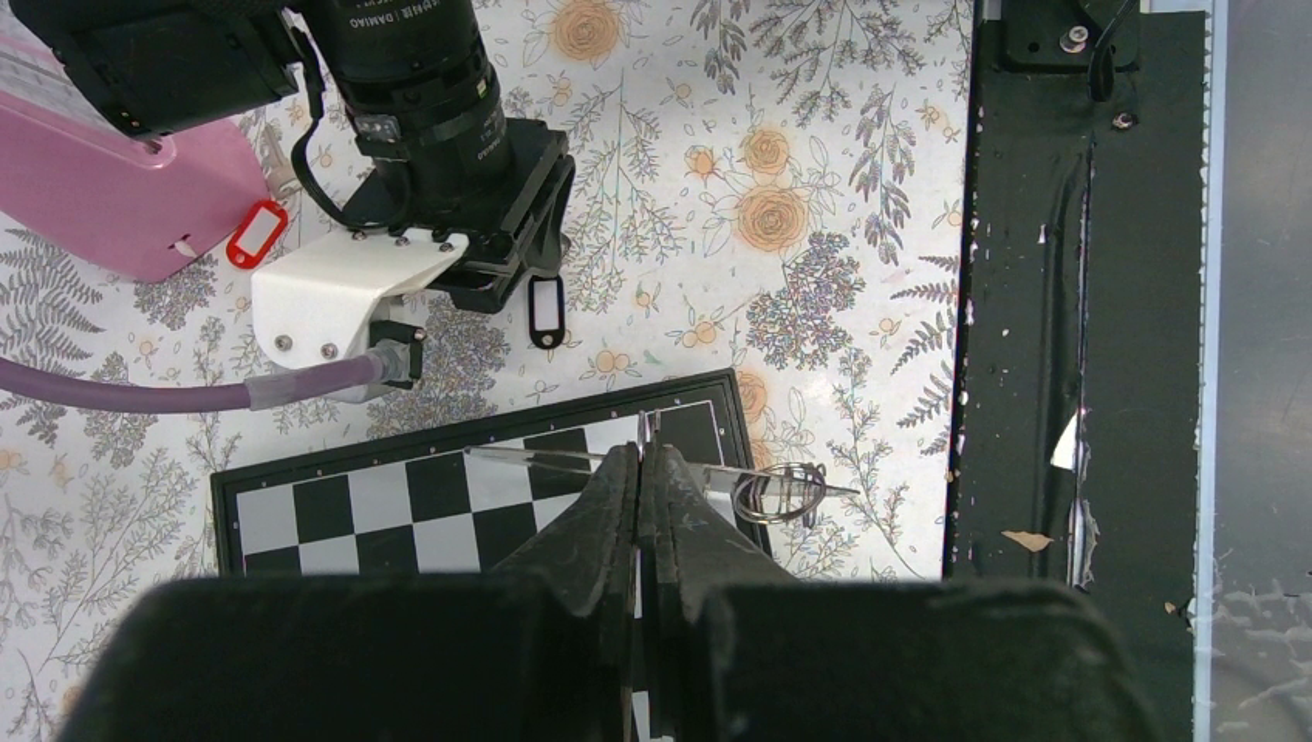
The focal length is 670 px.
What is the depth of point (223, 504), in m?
0.389
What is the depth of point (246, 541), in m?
0.385
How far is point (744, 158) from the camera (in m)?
0.397
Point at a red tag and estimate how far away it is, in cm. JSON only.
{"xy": [262, 228], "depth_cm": 42.7}
